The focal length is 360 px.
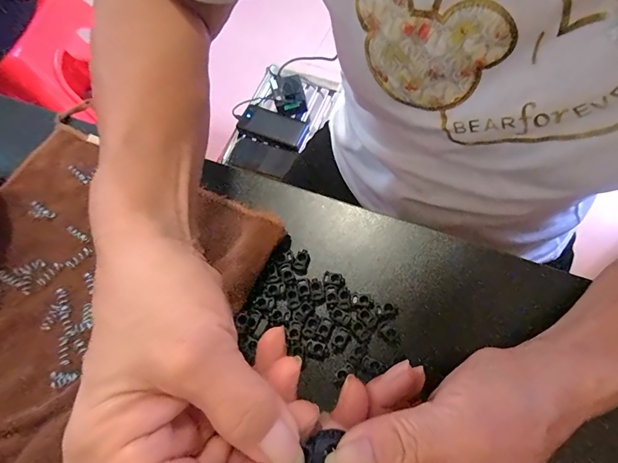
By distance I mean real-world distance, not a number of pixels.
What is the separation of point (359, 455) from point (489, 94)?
0.703 feet

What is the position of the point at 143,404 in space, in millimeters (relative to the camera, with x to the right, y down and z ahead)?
(-57, 60, 133)

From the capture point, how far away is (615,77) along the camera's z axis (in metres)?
0.18

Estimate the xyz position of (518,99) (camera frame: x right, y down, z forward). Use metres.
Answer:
(0.130, -0.081, 0.210)

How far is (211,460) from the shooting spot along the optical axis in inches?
6.02

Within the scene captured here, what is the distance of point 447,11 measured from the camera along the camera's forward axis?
0.650ft

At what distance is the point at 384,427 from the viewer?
14.7 centimetres

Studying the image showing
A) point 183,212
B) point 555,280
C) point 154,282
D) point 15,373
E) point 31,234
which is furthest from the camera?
point 31,234

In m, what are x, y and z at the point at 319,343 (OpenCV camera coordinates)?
(0.008, 0.076, 0.244)

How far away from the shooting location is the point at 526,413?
13.9cm

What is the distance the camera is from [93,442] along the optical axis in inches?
4.98

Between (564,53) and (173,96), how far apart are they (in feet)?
0.77

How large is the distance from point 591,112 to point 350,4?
0.16m

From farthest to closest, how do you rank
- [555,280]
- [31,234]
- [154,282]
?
[31,234] > [555,280] > [154,282]

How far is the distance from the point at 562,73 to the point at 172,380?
0.24 m

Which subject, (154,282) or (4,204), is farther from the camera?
(4,204)

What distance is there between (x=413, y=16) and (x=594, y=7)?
0.302 feet

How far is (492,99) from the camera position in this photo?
0.720ft

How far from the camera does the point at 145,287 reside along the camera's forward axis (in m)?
0.15

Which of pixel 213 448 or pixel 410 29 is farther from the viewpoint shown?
pixel 410 29

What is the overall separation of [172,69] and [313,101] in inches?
25.77

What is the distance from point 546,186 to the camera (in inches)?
9.59

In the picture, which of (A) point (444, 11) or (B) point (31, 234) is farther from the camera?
(B) point (31, 234)
